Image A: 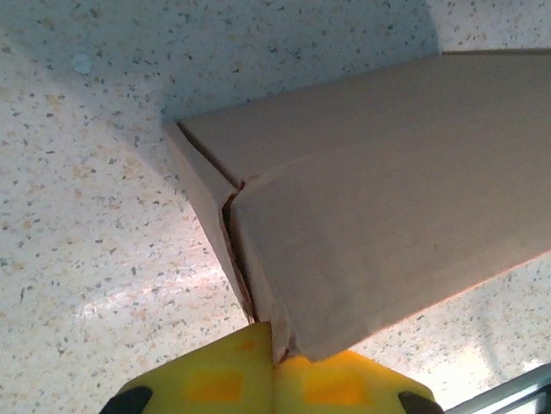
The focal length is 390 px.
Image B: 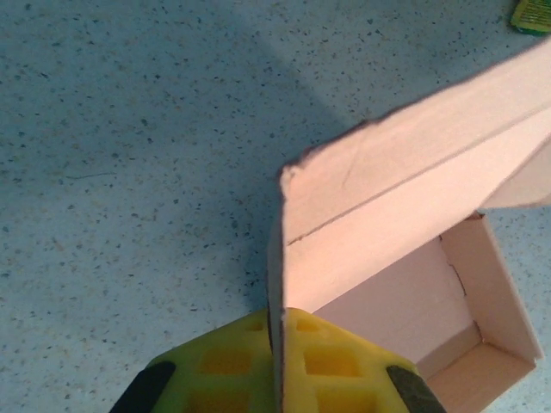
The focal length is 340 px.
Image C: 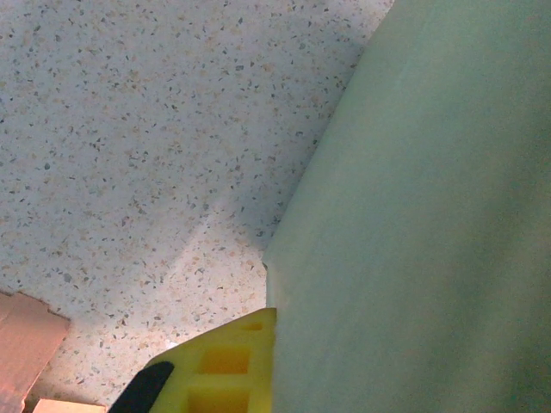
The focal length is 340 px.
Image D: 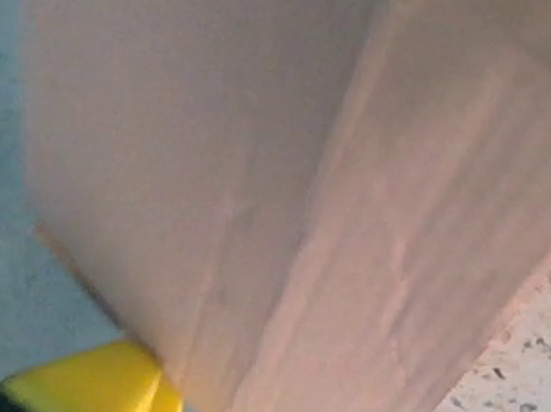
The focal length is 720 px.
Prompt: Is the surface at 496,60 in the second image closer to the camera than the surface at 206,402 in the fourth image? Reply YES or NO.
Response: NO

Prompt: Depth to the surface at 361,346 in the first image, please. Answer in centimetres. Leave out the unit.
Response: 25.6

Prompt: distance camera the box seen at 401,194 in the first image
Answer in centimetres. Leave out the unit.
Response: 9.1

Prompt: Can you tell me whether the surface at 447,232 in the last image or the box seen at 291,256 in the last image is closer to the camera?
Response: surface at 447,232 in the last image

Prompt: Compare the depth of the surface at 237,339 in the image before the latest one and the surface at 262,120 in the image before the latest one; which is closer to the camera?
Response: surface at 237,339 in the image before the latest one

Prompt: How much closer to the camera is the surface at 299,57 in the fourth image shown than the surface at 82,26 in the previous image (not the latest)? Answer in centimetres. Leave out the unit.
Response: 5.9

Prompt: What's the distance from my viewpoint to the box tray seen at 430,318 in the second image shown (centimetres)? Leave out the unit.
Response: 23.8

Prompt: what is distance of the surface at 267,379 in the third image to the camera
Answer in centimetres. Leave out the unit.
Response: 5.8

